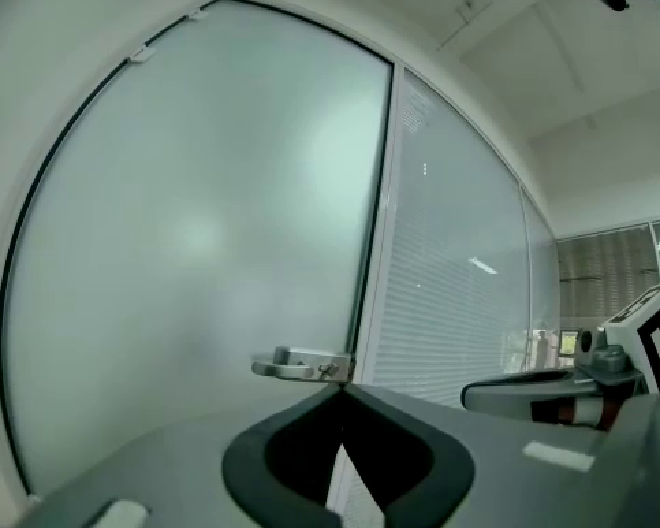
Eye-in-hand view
1. What distance separates the point at x=179, y=320 from the camera? Tell me briefly.
Roughly 32.6 centimeters from the viewpoint.
2. Distance, the point at x=384, y=260 to the handle at x=299, y=367? Tell me briefly.
Best guess: 31.2 centimeters.
3. distance from camera to the handle at x=299, y=367? Answer in a sentence.
The handle at x=299, y=367 sits about 37.4 centimeters away.
4. What's the length of the vector from the point at x=186, y=320 to the point at x=215, y=365? Tell me briefly.
Straight line: 10.0 centimeters.
5. Estimate depth: the point at x=186, y=320. Answer in a sentence.
It's about 33.1 centimeters away.
